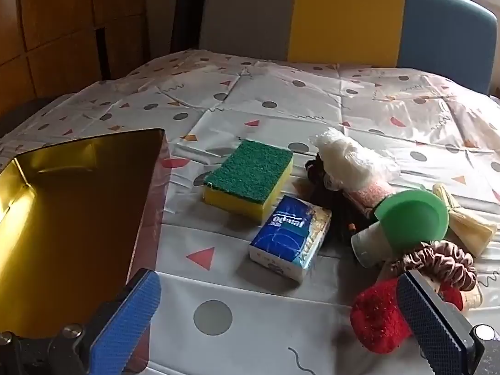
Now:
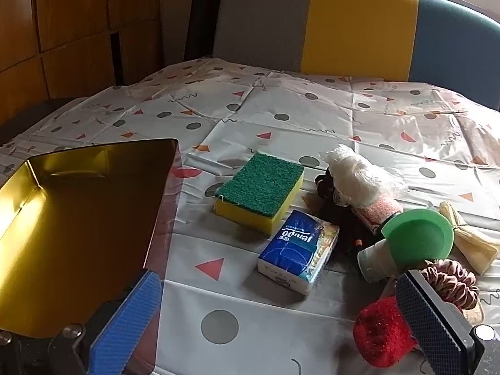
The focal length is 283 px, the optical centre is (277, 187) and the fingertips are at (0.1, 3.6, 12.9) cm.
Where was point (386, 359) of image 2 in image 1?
[385, 344]
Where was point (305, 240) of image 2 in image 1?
[297, 226]
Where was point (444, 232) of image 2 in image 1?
[439, 213]
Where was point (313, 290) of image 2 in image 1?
[308, 276]
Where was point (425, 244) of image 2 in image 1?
[419, 225]
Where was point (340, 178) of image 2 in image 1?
[331, 162]
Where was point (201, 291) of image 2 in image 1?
[193, 282]
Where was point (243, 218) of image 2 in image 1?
[233, 205]
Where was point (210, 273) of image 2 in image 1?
[201, 263]
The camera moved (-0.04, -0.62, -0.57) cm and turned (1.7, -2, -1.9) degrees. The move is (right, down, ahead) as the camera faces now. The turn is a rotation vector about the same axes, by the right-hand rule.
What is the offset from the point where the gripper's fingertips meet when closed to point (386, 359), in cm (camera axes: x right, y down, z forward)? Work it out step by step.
Same point in image 1: (385, 344)
Lens distortion: too large to triangulate
Estimated depth ~ 16.7 cm
Right of the camera ~ 7.9 cm
Down from the camera ~ 12.5 cm
Offset = (right, down, depth) - fingertips = (7.9, 12.5, 16.7) - (0.1, 3.6, 12.9) = (7.8, 8.9, 3.8) cm
If I closed now, would that point be between the fingertips? no
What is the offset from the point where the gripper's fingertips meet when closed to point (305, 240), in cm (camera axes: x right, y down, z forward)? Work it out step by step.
Same point in image 1: (297, 226)
Lens distortion: small
Corrected for the turn = (297, 226) rotated by (-1.7, 2, 1.9) degrees = (306, 236)
Shift in y = 236 - 240 = -4 px, too small to triangulate
Estimated depth ~ 25.7 cm
Right of the camera = (x - centre x) * depth / focal length = (305 - 277) * 25.7 / 283 = 2.5 cm
Down from the camera = (y - centre y) * depth / focal length = (240 - 187) * 25.7 / 283 = 4.8 cm
Offset = (right, down, depth) - fingertips = (2.5, 4.8, 25.7) - (0.1, 3.6, 12.9) = (2.4, 1.2, 12.8) cm
If I closed now, would that point be between the fingertips? no
